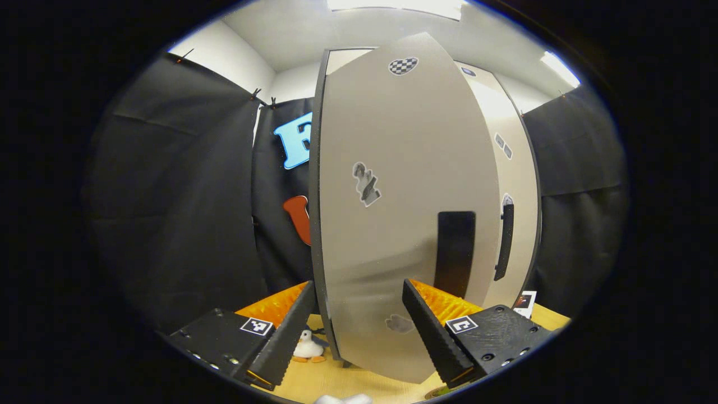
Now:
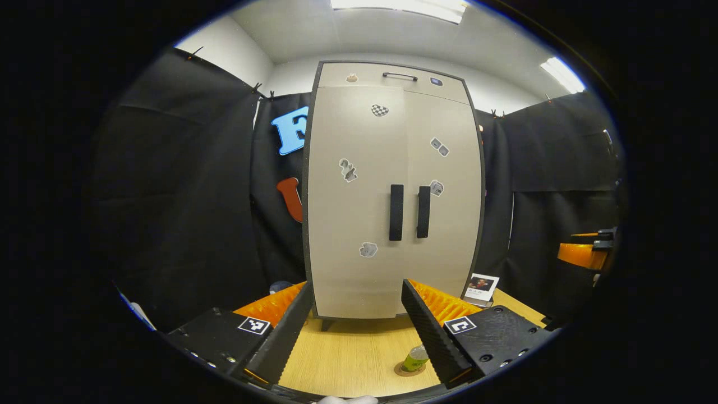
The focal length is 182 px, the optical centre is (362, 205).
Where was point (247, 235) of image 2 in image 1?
[251, 261]
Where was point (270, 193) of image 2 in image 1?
[275, 213]
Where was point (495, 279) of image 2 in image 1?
[532, 294]
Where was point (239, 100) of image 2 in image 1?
[236, 107]
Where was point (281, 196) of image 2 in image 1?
[288, 216]
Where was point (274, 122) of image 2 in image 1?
[276, 132]
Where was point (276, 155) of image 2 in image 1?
[280, 169]
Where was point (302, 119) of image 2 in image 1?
[307, 126]
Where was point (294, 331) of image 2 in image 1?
on the gripper
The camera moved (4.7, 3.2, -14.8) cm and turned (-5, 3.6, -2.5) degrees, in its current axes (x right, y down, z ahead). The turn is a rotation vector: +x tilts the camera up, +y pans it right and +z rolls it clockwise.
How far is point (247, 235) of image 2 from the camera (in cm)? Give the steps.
Same point in image 1: (251, 261)
Lens distortion: too large to triangulate
Estimated depth ≈ 90.4 cm
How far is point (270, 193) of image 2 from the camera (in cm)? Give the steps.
Same point in image 1: (275, 213)
Lens distortion: too large to triangulate
Estimated depth ≈ 100.3 cm
